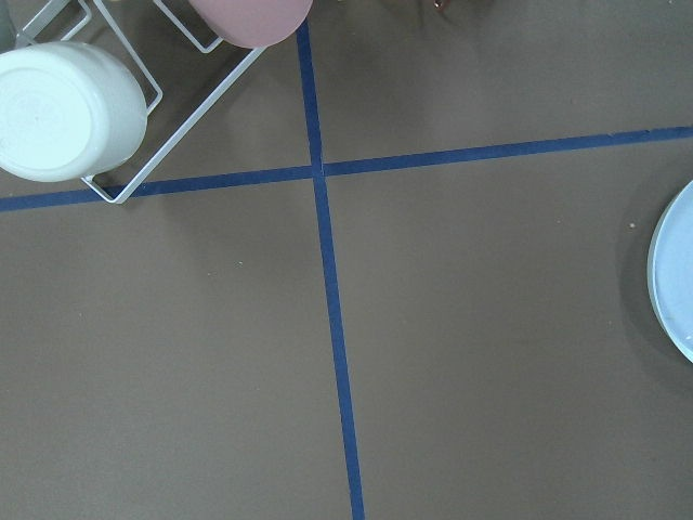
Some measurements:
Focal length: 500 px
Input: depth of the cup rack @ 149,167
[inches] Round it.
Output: Approx. 15 inches.
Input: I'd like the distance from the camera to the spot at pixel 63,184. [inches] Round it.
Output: Approx. 15 inches.
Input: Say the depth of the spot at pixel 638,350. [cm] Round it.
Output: Approx. 41 centimeters.
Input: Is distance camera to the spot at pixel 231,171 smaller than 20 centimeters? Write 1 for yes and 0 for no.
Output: 0
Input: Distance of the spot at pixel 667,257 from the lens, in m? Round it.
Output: Approx. 0.40 meters.
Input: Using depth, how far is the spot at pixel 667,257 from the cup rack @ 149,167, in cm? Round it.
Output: Approx. 41 centimeters.
